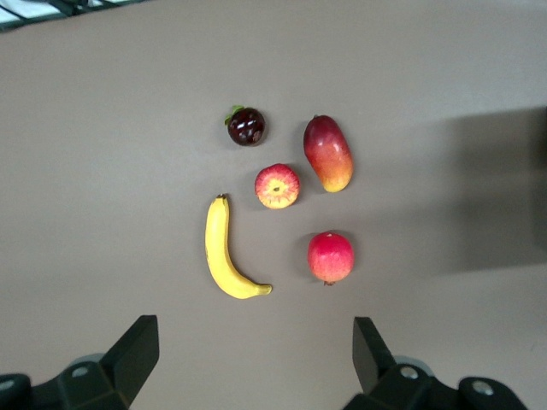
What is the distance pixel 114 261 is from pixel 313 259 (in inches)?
14.61

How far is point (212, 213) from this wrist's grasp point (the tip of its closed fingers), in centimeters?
41.4

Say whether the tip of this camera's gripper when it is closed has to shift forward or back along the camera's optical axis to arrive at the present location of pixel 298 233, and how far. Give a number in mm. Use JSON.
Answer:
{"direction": "forward", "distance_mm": 421}

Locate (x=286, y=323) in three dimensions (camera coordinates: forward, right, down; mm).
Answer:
(608, 20, 211)

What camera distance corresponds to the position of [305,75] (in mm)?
550

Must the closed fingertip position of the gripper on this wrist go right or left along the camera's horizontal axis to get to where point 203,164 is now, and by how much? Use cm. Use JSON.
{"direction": "left", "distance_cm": 11.6}

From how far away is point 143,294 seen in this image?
2.030ft

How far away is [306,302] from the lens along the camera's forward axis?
60.0cm

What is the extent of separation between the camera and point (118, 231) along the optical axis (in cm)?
60.6

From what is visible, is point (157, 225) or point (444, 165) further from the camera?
point (157, 225)

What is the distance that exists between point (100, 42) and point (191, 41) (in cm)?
15.9

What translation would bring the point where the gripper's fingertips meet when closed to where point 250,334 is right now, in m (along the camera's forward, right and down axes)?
(0.451, -0.037, 0.172)

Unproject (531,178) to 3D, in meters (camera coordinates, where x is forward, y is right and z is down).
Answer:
(0.546, 0.424, -0.051)

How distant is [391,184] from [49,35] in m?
0.64

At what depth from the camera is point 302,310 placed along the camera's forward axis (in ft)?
1.98

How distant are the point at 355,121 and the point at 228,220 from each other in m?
0.28

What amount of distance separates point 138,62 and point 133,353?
22.28 inches

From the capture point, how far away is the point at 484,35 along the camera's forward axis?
52.4cm

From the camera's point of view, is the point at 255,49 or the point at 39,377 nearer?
the point at 255,49

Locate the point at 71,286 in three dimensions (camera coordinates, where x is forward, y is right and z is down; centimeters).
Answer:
(62.5, -39.0, 14.8)

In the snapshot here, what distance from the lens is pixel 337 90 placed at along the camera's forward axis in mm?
549

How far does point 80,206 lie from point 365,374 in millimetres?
620

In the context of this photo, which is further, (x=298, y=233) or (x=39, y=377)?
(x=39, y=377)

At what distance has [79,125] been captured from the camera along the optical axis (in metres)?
0.58

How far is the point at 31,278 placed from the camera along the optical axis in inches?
24.71
